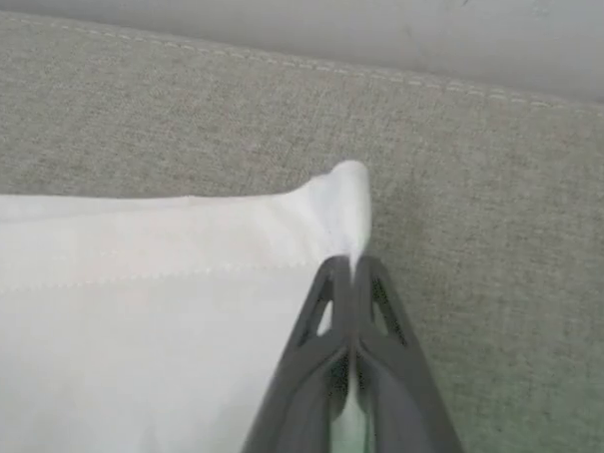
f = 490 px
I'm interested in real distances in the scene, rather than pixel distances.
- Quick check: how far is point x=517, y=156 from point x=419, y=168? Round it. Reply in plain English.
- About 3 centimetres apart.
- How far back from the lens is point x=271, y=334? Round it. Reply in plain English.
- 12 centimetres or so.
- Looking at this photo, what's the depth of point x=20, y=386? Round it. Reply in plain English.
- Roughly 13 centimetres from the viewpoint.
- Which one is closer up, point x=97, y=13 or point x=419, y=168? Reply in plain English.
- Going with point x=419, y=168.
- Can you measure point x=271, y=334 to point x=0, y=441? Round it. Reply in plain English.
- That's roughly 7 centimetres.
